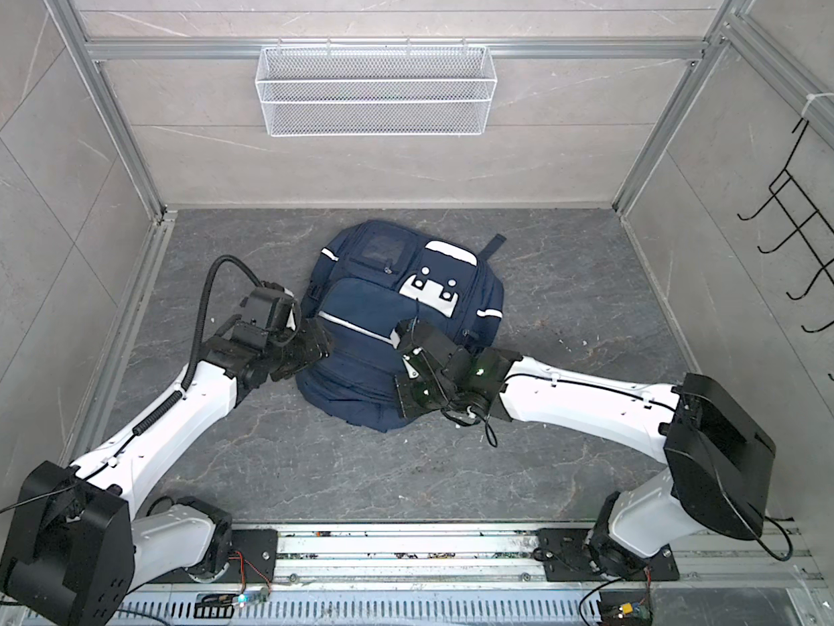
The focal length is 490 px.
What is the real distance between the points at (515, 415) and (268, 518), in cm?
45.9
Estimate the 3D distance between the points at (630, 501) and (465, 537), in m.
0.28
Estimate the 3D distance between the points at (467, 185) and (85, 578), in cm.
105.0
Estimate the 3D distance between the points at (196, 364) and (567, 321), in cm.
76.9
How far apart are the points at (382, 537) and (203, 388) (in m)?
0.43
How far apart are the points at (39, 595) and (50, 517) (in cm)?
5.8
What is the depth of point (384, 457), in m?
0.85
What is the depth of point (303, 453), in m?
0.85
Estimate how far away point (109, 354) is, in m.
1.03
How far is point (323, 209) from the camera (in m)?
1.23
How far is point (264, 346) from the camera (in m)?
0.65
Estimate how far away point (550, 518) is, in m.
0.79
